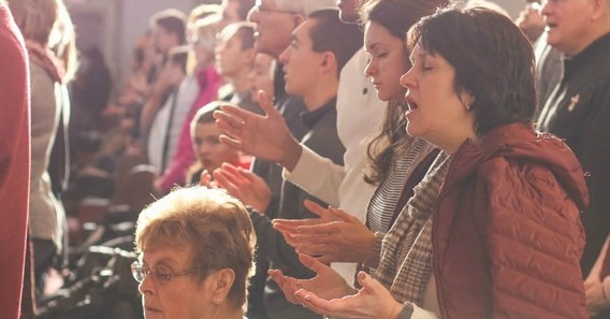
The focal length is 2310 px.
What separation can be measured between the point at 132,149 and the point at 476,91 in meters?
12.1

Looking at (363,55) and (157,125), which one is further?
(157,125)

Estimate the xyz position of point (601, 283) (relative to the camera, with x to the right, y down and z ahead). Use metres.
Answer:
(0.84, 0.35, 6.52)

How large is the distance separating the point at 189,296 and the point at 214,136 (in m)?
3.68

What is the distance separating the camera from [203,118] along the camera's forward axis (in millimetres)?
7817

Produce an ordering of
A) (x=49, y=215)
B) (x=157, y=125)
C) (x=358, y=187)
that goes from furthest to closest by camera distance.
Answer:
(x=157, y=125)
(x=49, y=215)
(x=358, y=187)

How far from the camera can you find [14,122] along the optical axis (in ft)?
11.8

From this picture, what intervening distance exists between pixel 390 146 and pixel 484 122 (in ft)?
3.19

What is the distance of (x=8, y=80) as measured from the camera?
3.58m

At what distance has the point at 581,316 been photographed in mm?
3560

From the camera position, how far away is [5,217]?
144 inches

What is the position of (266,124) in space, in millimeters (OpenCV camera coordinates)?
(-87, -81, 5263)

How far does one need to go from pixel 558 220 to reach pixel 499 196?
121 millimetres

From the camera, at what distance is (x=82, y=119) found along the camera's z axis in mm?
19957

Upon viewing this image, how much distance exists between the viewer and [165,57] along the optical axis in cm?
1602

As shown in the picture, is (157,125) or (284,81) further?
(157,125)

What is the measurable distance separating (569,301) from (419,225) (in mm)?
460

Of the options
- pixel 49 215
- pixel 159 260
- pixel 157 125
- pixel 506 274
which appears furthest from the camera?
pixel 157 125

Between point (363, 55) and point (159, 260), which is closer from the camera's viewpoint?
point (159, 260)

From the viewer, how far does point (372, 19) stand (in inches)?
183

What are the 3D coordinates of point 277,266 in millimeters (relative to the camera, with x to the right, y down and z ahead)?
(-72, 281, 6028)

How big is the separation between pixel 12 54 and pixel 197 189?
77 centimetres

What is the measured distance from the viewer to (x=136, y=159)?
13.0 m
